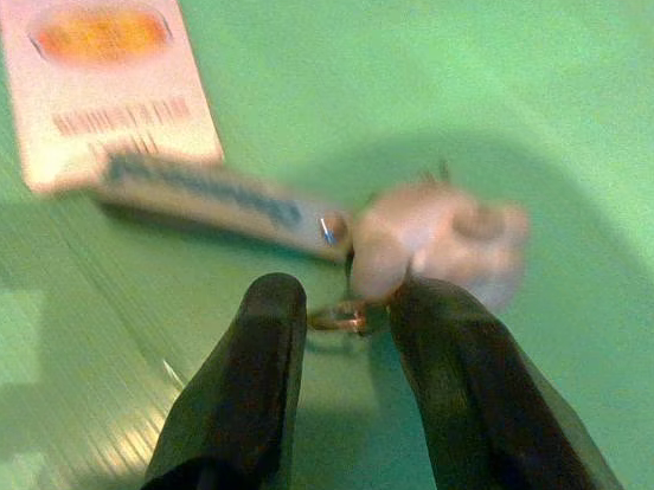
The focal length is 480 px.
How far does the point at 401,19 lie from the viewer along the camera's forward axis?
0.16 m

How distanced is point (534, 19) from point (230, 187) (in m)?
0.13

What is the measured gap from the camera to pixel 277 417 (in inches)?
2.41

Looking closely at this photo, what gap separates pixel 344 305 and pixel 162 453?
0.192 feet

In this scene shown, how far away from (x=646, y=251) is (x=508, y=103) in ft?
0.20

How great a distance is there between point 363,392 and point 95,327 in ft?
0.20

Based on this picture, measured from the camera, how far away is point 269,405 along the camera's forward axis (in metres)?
0.06

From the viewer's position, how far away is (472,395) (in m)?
0.06

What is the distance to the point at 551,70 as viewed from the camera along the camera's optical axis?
165 mm

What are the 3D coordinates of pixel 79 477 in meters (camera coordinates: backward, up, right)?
(-0.095, -0.047, -0.050)

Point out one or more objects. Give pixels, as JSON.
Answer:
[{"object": "small metal ring", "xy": [345, 318]}]

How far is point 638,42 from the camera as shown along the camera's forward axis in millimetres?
178

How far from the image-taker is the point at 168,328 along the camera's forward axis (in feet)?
0.36

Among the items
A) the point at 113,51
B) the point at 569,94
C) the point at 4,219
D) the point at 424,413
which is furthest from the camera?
the point at 569,94

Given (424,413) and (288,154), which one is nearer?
(424,413)

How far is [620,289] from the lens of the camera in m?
0.14

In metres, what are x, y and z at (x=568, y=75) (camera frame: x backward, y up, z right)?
(-0.166, 0.058, 0.082)

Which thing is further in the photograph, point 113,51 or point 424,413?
point 113,51
